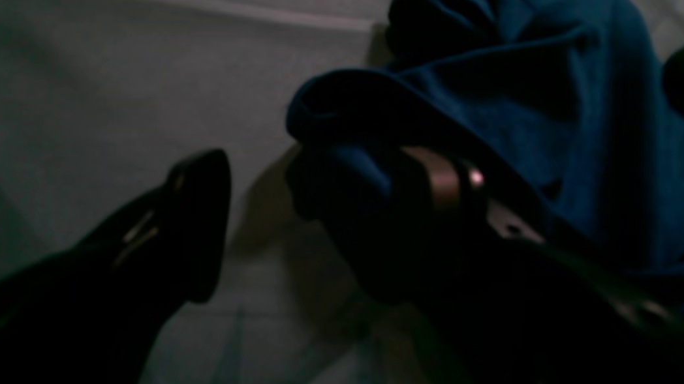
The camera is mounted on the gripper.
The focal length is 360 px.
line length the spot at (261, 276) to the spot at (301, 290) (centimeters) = 2
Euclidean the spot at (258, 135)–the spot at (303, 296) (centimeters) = 8
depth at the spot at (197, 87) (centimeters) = 18
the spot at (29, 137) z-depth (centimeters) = 15
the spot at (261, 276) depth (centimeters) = 16
